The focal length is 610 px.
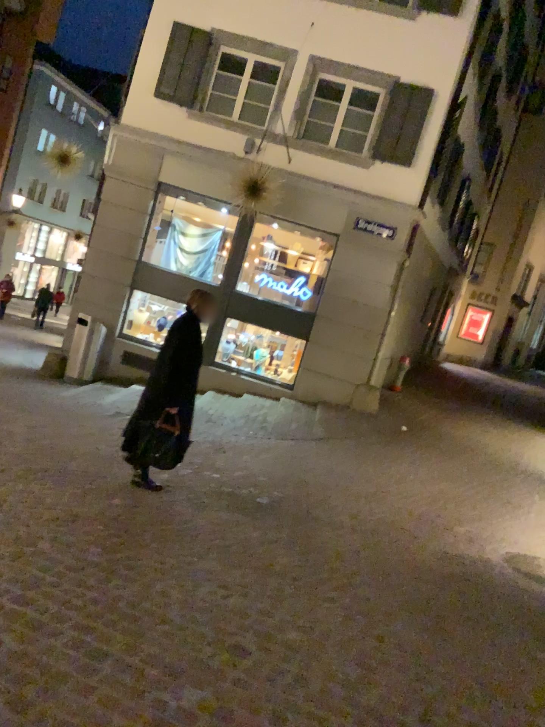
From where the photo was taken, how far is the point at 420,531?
16.1 feet

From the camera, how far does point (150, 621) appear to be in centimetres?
262

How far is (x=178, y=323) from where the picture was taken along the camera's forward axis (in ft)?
14.4

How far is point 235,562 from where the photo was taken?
349 centimetres

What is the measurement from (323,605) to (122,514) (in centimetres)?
143

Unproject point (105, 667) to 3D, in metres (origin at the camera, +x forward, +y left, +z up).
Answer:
(2.23, 0.61, -1.15)

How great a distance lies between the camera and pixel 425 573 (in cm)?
400

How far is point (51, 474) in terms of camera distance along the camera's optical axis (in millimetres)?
4305

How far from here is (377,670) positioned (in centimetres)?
267

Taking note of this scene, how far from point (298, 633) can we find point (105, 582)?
94 centimetres

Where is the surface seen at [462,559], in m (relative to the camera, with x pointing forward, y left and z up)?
(4.48, -1.41, -1.51)

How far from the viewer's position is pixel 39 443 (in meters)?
4.93

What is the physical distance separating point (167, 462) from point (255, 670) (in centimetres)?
226

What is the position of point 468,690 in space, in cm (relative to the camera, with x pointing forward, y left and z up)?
(271, -88, -149)

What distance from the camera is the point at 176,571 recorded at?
3193 mm
